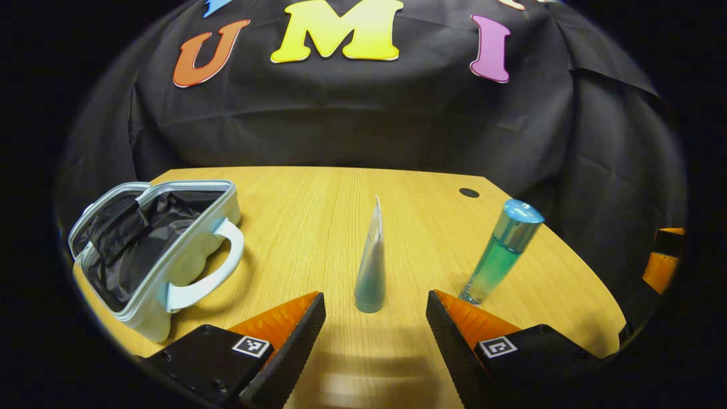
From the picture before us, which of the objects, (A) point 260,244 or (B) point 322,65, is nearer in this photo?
(A) point 260,244

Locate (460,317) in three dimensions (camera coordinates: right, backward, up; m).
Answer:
(0.053, -0.094, -0.072)

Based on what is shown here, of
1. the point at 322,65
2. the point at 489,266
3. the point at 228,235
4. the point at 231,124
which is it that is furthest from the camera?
the point at 231,124

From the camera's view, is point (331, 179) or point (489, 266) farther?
point (331, 179)

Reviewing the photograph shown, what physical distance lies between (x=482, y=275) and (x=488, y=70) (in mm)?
628

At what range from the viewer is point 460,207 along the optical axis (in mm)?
409

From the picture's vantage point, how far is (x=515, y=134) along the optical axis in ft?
1.730

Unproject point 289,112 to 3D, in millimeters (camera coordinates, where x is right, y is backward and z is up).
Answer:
(-202, -498, 280)

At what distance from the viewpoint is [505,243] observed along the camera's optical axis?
131 millimetres

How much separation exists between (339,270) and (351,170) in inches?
14.93

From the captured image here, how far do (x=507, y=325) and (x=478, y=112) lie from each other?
24.47 inches

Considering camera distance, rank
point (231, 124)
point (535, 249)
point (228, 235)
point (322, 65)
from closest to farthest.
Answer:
point (228, 235) < point (535, 249) < point (322, 65) < point (231, 124)

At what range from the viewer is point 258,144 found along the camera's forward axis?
0.544 metres

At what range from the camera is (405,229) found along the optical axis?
329 millimetres

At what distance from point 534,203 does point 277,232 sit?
33.69 inches

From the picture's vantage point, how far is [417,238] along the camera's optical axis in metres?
0.307

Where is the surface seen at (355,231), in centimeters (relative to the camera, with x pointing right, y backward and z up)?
(-1.2, -31.6, -4.6)

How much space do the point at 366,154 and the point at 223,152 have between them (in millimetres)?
452

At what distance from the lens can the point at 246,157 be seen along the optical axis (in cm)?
56.1

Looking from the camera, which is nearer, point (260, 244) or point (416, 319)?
point (416, 319)

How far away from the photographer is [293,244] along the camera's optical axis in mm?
279

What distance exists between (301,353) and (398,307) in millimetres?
135

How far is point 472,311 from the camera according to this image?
0.322 ft
